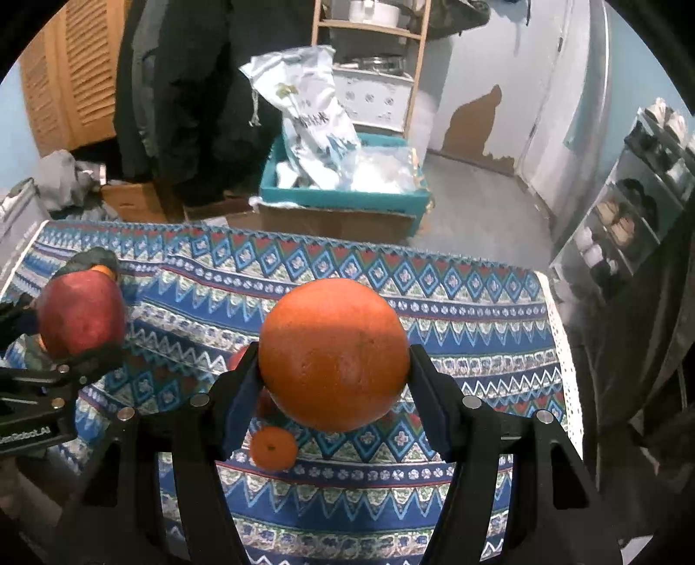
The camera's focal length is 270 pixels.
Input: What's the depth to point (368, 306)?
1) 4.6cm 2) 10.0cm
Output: 2)
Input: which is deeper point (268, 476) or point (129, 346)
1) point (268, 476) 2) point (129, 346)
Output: 2)
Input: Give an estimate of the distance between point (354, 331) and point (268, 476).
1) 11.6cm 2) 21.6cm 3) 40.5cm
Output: 2)
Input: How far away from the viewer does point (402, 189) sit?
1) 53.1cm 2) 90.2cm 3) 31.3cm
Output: 1)
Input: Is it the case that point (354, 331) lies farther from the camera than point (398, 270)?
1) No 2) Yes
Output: 1)
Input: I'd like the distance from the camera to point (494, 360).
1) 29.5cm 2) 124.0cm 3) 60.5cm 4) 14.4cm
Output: 1)
